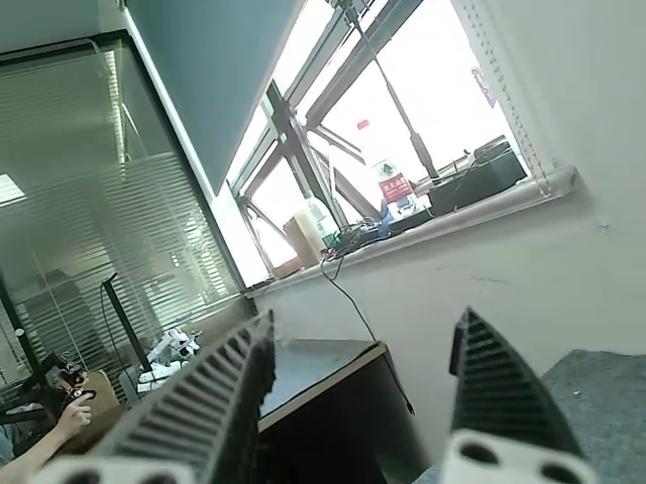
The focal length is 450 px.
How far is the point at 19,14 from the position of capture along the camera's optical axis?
216.2 centimetres

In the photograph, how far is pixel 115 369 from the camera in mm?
2232

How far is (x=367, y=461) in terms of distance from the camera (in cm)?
154.1

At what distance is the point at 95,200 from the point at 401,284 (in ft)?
6.007

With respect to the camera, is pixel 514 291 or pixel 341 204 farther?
pixel 341 204

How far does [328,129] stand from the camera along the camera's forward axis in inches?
58.46

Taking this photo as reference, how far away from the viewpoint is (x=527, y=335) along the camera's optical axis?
2.903ft

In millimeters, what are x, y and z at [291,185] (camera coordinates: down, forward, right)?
(-236, 1842, -118)

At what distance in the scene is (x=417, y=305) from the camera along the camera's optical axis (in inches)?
46.48

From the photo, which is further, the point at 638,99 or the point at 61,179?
the point at 61,179

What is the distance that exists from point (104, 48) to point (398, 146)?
2.084 metres

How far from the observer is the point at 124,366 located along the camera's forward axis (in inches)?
88.48

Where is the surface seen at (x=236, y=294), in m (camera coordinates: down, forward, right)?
(0.283, 2.483, -0.457)

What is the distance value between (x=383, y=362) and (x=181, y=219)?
4.889ft

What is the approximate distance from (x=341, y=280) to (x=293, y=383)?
372 mm

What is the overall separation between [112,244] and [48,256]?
291mm

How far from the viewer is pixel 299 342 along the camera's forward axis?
208.1 centimetres

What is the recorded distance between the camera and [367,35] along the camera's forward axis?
3.811 feet

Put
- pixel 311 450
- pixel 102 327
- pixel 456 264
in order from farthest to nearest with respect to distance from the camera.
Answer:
pixel 102 327 > pixel 311 450 > pixel 456 264

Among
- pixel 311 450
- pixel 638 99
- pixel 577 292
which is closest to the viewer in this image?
pixel 638 99

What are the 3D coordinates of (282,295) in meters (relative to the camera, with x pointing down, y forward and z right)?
(0.242, 2.082, -0.175)

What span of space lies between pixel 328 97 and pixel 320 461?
1.219 metres

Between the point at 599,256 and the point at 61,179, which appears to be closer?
the point at 599,256
